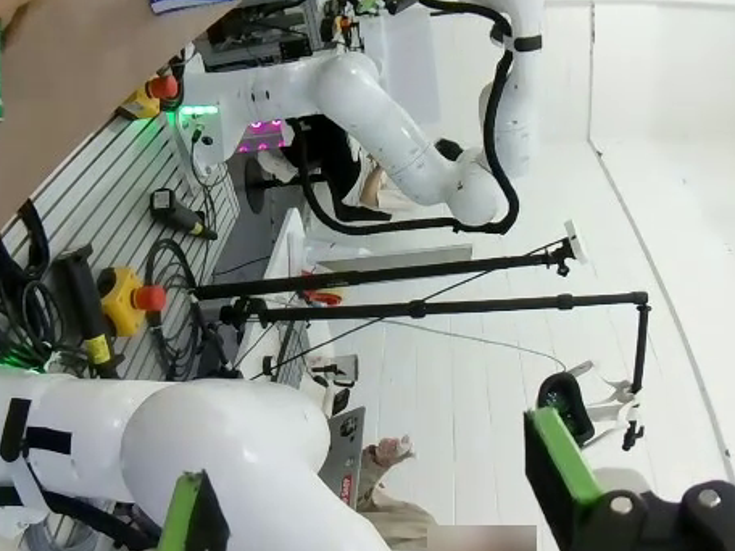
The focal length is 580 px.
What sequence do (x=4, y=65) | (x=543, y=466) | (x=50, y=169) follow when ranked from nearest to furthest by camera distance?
1. (x=543, y=466)
2. (x=4, y=65)
3. (x=50, y=169)

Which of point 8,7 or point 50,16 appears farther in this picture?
point 50,16

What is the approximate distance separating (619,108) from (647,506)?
16.951 ft

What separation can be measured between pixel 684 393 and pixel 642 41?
310.3 cm

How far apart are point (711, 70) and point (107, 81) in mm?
5024

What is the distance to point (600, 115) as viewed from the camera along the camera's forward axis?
463.8cm

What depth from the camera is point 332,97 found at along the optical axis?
3.563 feet

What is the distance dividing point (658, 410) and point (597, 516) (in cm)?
278.3

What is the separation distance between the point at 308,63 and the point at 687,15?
428.2cm

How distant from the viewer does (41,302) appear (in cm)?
65.9

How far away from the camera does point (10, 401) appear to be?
43.8 centimetres

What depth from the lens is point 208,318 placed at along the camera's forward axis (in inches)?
47.64

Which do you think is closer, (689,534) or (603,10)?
(689,534)

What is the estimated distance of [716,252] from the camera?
327.1 centimetres

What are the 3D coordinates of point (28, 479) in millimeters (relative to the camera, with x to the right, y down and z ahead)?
(-295, 178, 426)

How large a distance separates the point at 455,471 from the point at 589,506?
97.07 inches

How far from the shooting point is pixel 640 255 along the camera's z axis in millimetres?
3383

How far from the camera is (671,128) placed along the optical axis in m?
4.550

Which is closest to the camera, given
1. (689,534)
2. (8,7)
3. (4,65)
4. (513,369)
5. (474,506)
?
(689,534)

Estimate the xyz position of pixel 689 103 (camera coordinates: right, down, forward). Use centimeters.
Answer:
(279.4, -149.3, 437.7)

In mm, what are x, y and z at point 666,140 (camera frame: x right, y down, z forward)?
(2598, -1172, 4511)

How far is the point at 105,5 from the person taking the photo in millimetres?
624

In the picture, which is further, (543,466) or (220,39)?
(220,39)
